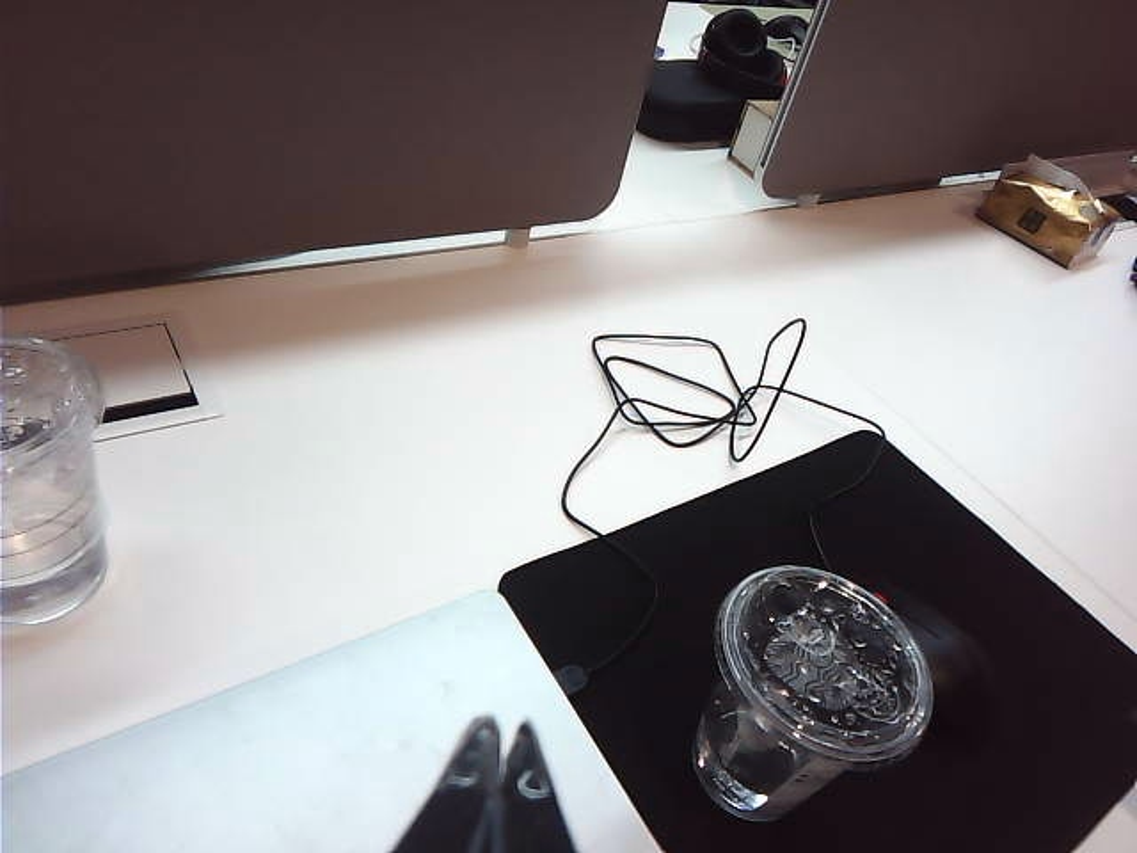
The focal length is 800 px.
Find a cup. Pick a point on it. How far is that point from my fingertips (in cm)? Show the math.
Where the fingertips would meet: at (504, 752), depth ≈ 9.5 cm
Cup: at (823, 688), depth ≈ 34.5 cm
Ahead = object depth − fingertip depth = 34.5 − 9.5 = 25.0 cm
Right of the fingertips ≈ 11.1 cm
Down from the fingertips ≈ 7.3 cm
Straight-line distance = √(ahead² + right² + down²) = √(25.0² + 11.1² + 7.3²) = 28.3 cm
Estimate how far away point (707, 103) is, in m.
1.046
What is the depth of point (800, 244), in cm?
91.4
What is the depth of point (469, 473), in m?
0.548
